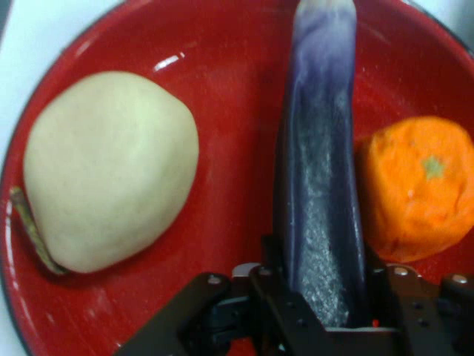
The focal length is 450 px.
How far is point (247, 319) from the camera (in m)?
0.137
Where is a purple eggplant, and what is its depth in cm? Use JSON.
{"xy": [320, 170], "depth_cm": 16.8}
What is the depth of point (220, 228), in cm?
23.7
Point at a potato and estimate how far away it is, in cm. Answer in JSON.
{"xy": [112, 170], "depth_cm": 18.7}
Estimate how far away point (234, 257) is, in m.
0.233
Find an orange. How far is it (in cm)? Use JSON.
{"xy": [419, 185], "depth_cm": 18.3}
